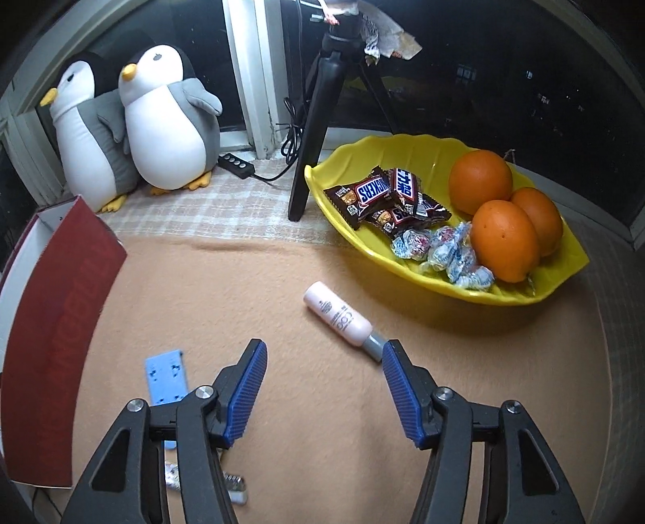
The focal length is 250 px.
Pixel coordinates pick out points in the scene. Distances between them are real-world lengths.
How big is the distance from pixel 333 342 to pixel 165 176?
0.283m

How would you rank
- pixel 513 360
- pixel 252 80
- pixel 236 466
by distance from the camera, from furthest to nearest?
1. pixel 252 80
2. pixel 513 360
3. pixel 236 466

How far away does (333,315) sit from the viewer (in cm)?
17.0

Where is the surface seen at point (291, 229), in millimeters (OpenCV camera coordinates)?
(-31, -49, 234)

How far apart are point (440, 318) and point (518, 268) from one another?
0.081 meters

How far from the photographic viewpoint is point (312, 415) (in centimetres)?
15.1

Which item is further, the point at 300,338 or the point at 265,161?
the point at 265,161

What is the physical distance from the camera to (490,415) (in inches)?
2.55

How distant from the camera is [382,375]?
0.539ft

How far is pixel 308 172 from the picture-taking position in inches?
7.15

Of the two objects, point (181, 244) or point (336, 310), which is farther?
point (181, 244)

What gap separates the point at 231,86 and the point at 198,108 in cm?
8.7

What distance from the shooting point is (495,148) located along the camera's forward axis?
27.5 centimetres

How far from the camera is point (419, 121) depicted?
278 millimetres

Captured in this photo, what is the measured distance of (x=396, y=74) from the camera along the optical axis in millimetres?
227

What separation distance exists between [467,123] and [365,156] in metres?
0.187

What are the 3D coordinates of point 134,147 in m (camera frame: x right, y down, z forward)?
(-0.241, -0.169, 0.212)

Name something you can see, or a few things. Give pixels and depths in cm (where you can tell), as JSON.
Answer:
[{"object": "grey cap", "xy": [374, 346], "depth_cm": 16.2}, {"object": "yellow bowl", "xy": [444, 290], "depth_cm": 14.5}, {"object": "black tripod", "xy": [315, 141], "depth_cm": 19.3}, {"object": "box", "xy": [61, 323]}]
